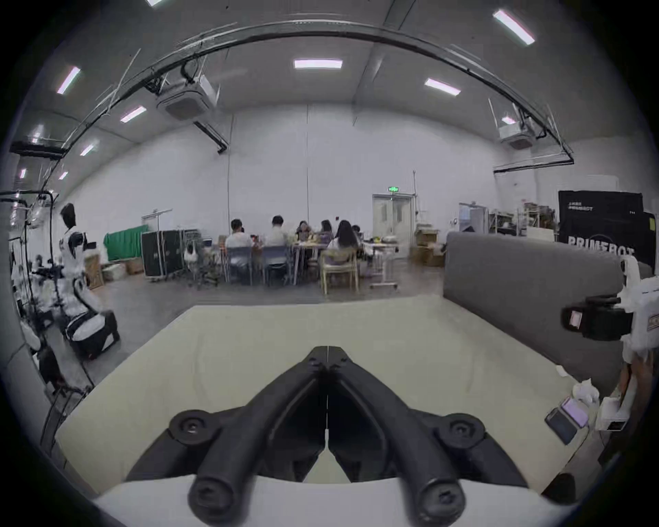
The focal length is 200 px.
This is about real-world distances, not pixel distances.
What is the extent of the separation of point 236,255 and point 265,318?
8.352 ft

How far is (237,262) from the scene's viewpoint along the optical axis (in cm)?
332.6

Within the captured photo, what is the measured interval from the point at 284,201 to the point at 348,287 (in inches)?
146.45

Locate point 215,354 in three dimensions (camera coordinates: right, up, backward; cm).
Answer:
(-52.9, -41.8, -74.1)

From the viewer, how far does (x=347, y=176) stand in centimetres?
582.3

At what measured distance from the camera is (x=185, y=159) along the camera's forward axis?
16.643ft

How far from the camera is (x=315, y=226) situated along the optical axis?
602.5cm

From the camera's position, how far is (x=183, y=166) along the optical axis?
5.118 m

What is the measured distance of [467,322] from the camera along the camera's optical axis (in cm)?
94.7

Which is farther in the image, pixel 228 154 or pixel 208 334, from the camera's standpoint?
pixel 228 154

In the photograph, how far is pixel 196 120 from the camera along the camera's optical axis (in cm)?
249.7

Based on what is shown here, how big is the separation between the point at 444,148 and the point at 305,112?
5.354 metres

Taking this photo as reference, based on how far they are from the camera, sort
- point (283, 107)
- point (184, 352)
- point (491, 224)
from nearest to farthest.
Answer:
point (184, 352), point (283, 107), point (491, 224)

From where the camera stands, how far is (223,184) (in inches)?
214.93

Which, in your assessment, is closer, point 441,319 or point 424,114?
point 441,319

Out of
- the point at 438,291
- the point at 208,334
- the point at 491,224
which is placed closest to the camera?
the point at 208,334

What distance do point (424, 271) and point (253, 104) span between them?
750.5 centimetres

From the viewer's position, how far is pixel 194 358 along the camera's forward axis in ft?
2.259

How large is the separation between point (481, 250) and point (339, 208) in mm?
5329

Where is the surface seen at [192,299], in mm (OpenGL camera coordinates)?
(-2386, -606, -2819)

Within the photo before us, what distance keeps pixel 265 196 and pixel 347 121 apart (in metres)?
3.748

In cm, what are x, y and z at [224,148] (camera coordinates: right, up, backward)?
(-339.5, 375.7, -501.1)

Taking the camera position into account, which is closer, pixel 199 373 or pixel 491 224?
pixel 199 373
